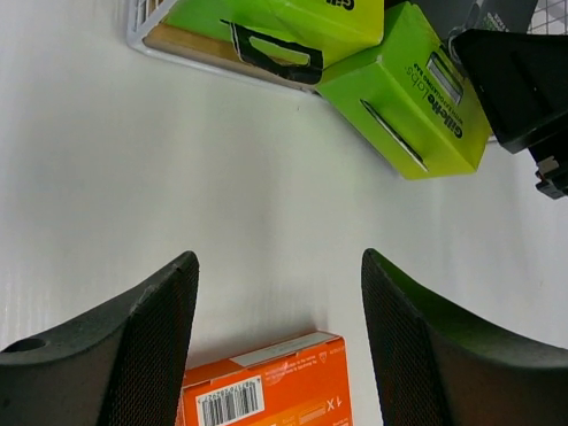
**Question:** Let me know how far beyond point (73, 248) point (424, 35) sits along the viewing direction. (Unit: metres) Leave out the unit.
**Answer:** 0.041

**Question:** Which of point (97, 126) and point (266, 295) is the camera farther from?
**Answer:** point (266, 295)

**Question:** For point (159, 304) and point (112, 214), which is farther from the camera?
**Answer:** point (112, 214)

